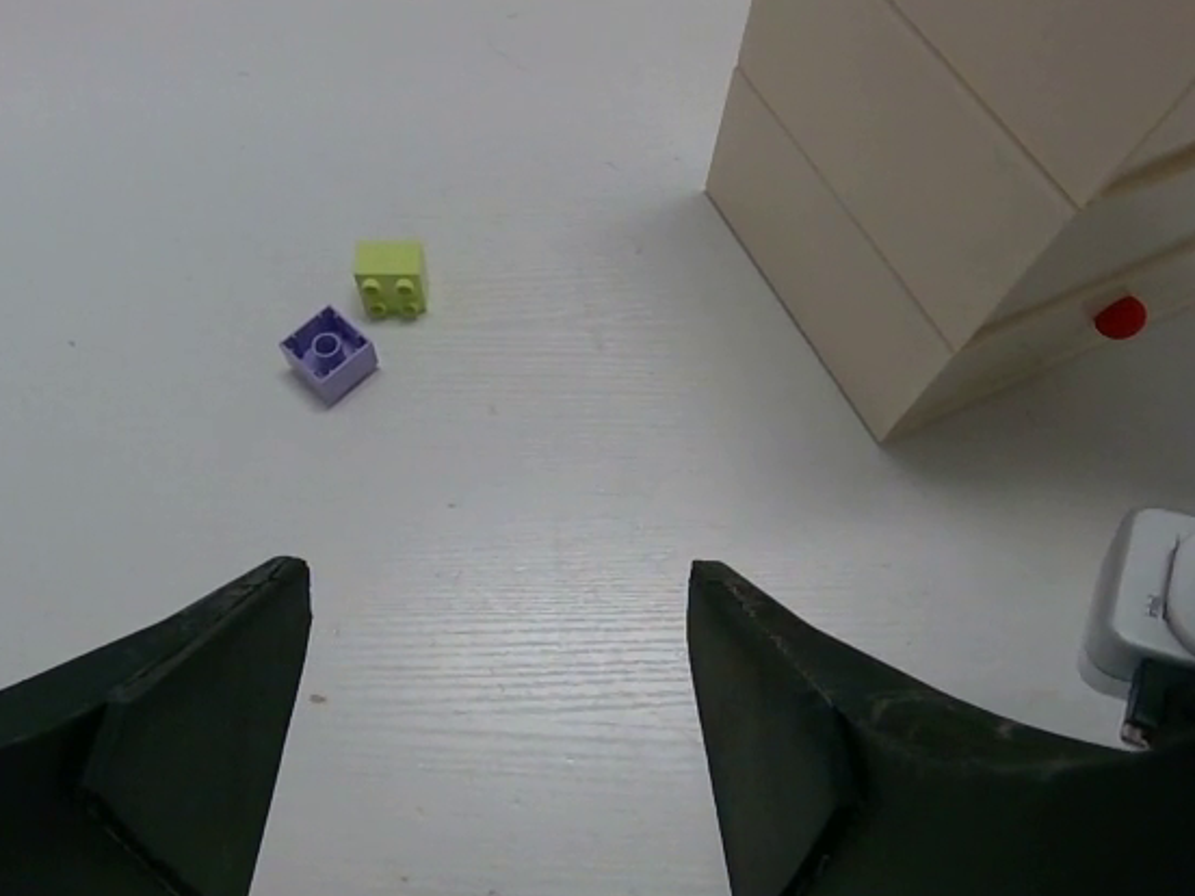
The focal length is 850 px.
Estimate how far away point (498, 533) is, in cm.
38.3
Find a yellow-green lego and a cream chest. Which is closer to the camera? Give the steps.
Yellow-green lego: at (390, 280), depth ≈ 41.0 cm
Cream chest: at (931, 172), depth ≈ 28.9 cm
Depths: 28.9 < 41.0
Closer: cream chest
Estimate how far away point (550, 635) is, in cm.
36.4
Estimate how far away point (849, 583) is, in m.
0.372
